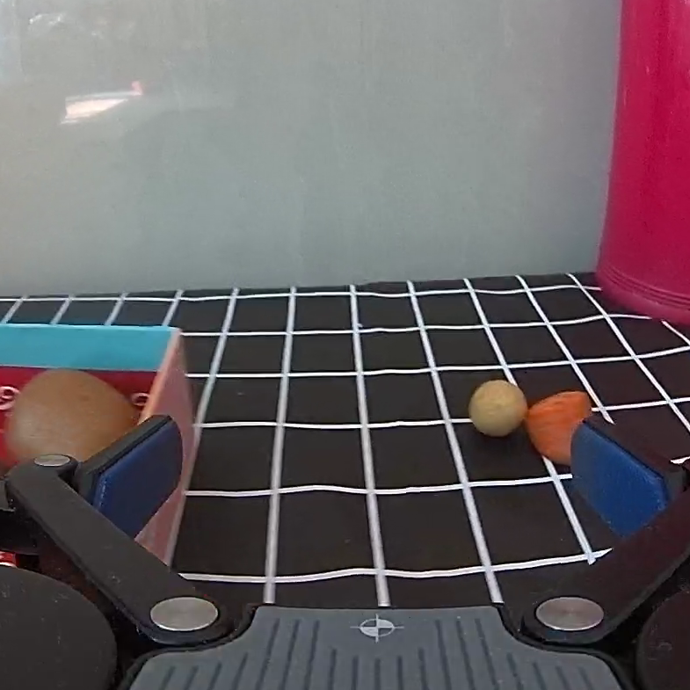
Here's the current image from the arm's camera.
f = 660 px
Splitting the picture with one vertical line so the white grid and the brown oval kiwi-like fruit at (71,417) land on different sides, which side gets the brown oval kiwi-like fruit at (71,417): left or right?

left

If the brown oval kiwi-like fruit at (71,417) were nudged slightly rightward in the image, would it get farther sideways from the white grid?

no

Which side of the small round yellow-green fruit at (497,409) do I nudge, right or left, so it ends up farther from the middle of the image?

left

